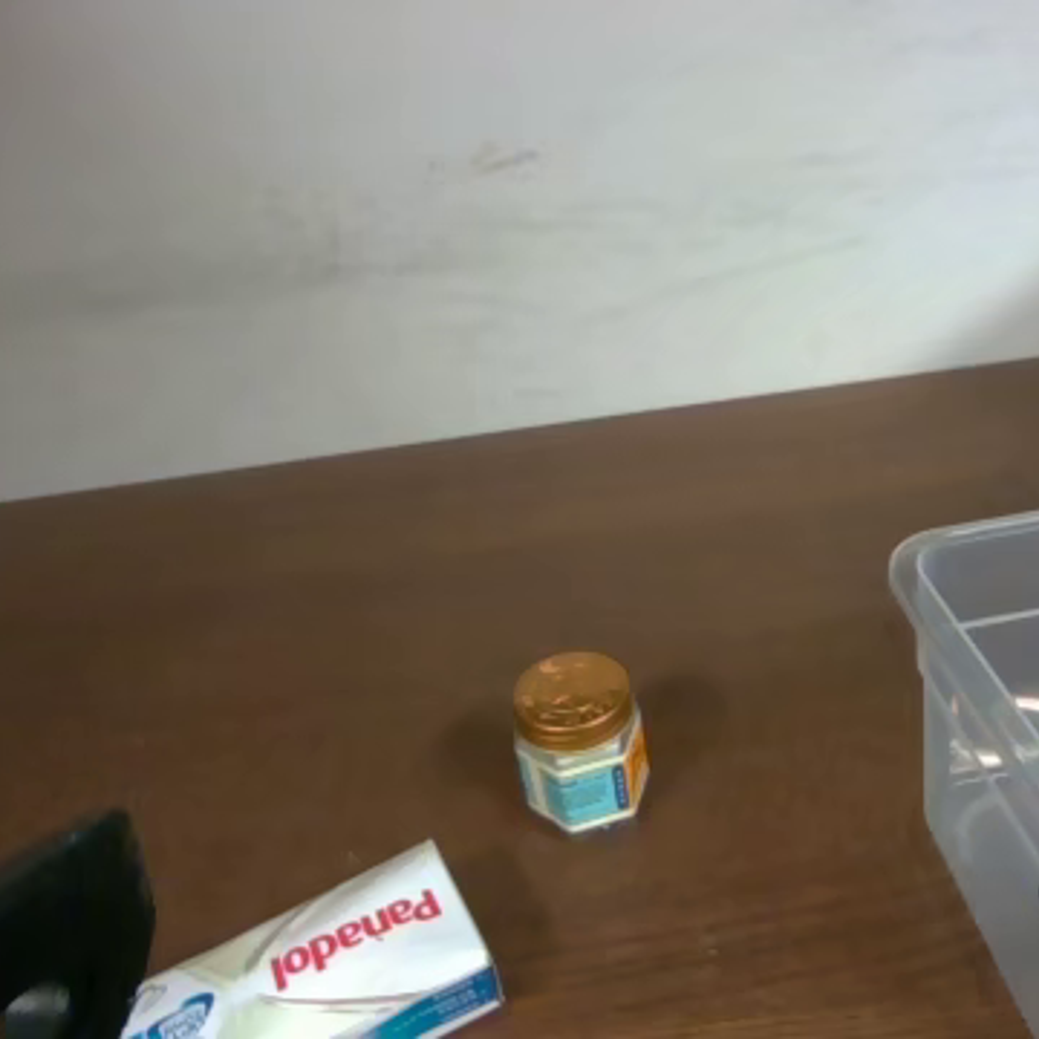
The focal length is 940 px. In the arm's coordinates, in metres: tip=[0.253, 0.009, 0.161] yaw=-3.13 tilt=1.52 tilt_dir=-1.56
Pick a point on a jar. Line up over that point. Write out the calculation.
Jar: pixel (584, 766)
Where the gripper would land: below the image
Gap right in the image ≈ -0.024 m
Gap up in the image ≈ 0.163 m
Image right, in the arm's axes = (cos(yaw), sin(yaw)) = (cos(-3.13), sin(-3.13)) = (-1.000, -0.012)
Image up, in the arm's axes = (-sin(yaw), cos(yaw)) = (0.012, -1.000)
Move = gap right * image right + gap up * image up = -0.024 * (-1.000, -0.012) + 0.163 * (0.012, -1.000) = (0.026, -0.163) m
Goal = tip + move = (0.253, 0.009) + (0.026, -0.163) = (0.279, -0.154) m
Length of the move = sqrt(0.026^2 + (-0.163)^2) = 0.165 m
Lined up to begin with (within 0.02 m)? 0.165 >= 0.02, so no
